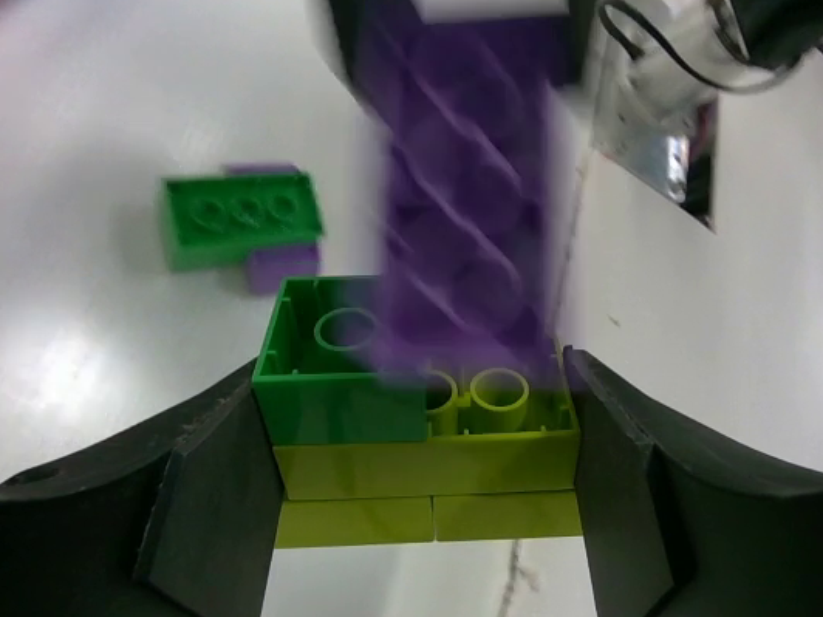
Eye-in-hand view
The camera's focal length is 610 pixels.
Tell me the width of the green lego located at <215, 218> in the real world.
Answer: Around 3.4 cm, I'd say.
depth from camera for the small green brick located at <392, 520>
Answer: 13.7 cm, roughly.
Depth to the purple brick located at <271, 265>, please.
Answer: I'd say 26.9 cm.
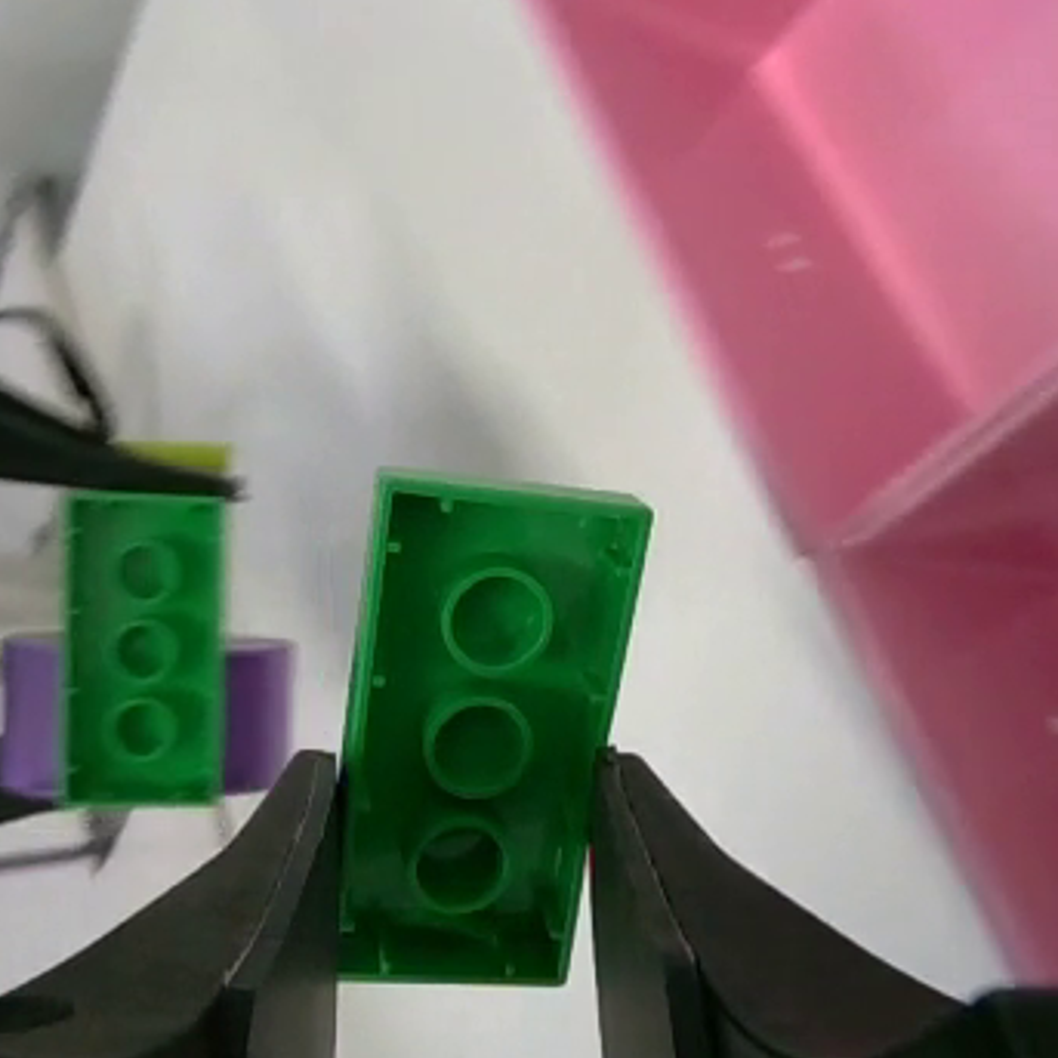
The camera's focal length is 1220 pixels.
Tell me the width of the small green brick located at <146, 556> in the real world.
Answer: Around 3.2 cm, I'd say.
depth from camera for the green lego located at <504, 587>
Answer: 13.6 cm, roughly.
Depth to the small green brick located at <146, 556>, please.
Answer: I'd say 24.5 cm.
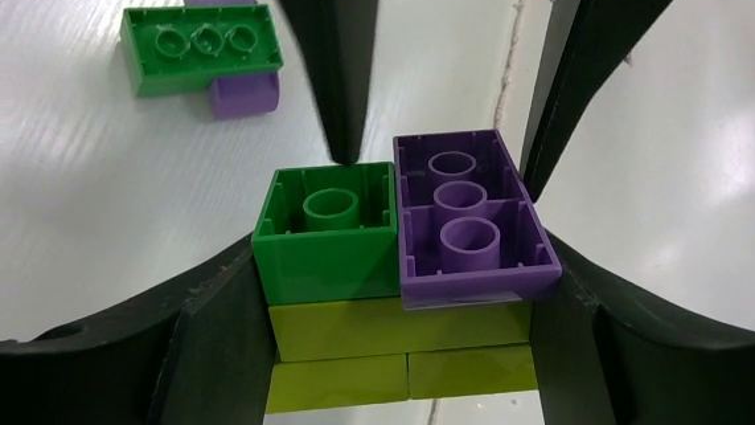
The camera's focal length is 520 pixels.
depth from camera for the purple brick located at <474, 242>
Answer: 12.0 cm, roughly.
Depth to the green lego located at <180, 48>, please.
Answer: I'd say 23.0 cm.
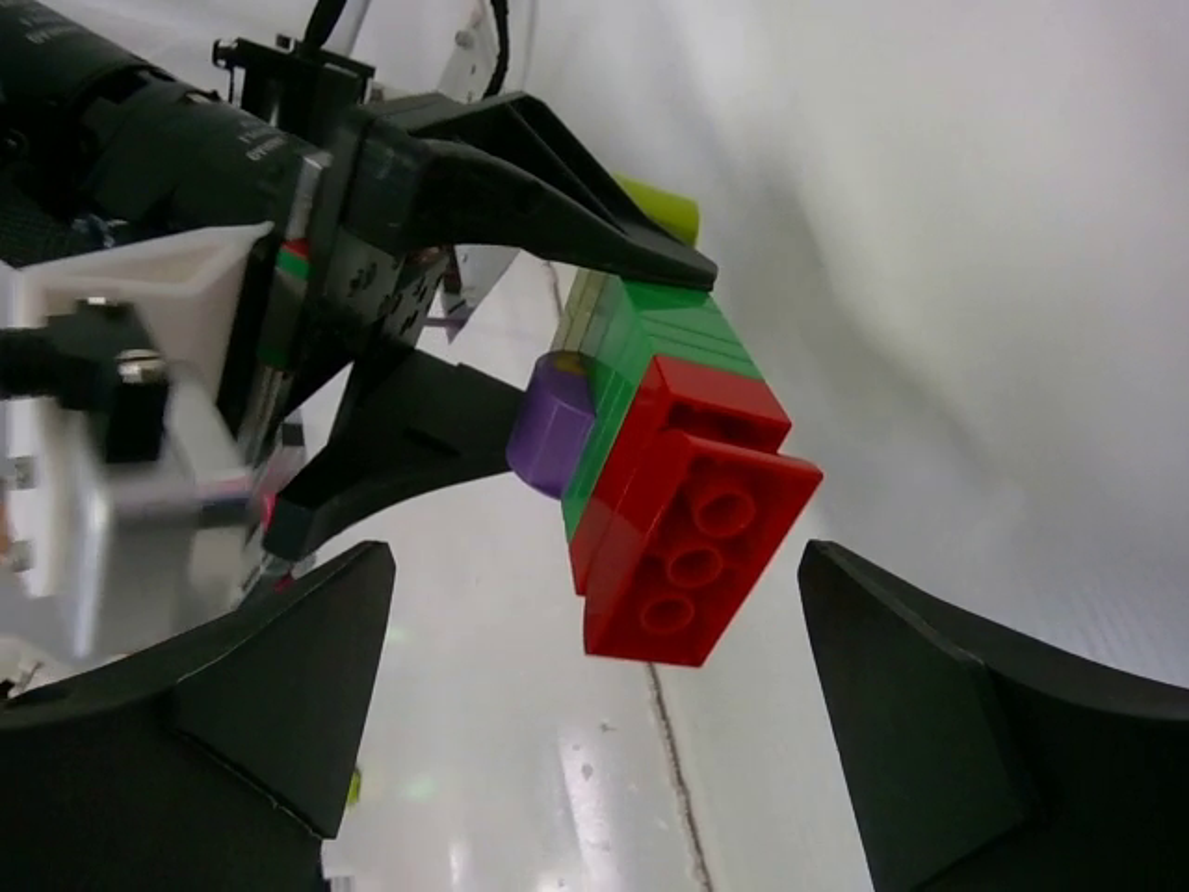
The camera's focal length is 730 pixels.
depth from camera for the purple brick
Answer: 20.8 cm, roughly.
